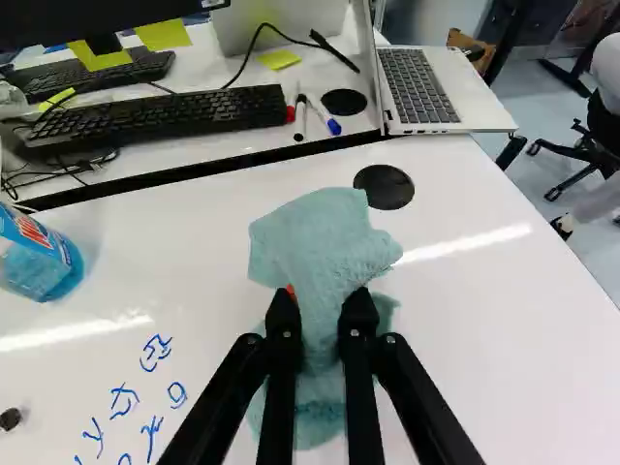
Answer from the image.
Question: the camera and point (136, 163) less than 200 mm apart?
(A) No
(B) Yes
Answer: A

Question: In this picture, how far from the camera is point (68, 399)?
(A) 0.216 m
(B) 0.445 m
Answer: A

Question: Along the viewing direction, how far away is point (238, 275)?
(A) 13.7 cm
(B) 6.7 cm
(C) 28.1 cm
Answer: C

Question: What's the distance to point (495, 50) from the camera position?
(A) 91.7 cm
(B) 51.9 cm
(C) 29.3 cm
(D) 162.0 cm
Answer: D

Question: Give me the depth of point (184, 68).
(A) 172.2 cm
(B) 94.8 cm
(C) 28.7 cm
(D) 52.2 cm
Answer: D

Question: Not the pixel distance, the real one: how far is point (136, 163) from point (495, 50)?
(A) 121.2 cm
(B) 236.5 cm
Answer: B

